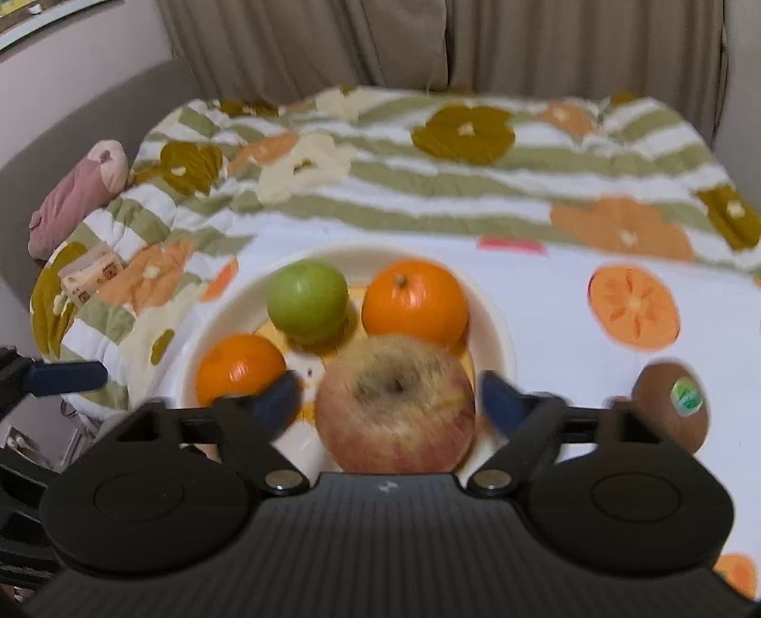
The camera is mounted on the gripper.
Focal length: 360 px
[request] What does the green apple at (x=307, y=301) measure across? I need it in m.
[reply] ~0.056 meters.
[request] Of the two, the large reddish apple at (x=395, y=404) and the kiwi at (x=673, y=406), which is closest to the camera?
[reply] The large reddish apple.
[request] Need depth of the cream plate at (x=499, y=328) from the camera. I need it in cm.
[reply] ~19.1 centimeters.
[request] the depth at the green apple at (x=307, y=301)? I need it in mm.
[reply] ~208 millimeters.
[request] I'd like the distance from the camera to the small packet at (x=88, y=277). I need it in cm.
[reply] ~57.4 centimeters.
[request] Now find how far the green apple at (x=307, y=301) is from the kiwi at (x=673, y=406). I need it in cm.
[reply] ~21.9 centimeters.
